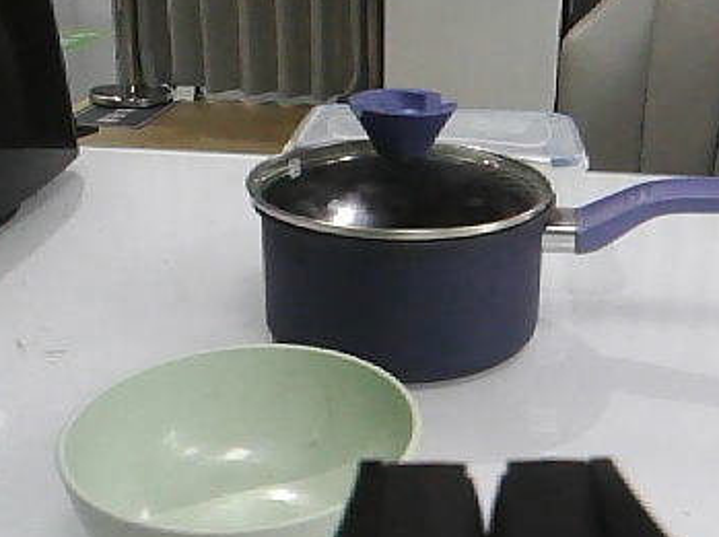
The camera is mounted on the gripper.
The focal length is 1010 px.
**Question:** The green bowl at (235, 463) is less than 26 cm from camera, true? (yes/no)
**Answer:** No.

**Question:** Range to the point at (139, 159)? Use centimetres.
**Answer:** 91.6

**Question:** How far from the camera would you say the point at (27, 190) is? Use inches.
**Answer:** 30.6

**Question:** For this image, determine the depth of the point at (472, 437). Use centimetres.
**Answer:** 49.9

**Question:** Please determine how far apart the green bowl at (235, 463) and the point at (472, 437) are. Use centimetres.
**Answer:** 11.5

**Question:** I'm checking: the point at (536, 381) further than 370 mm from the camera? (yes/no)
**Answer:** Yes.

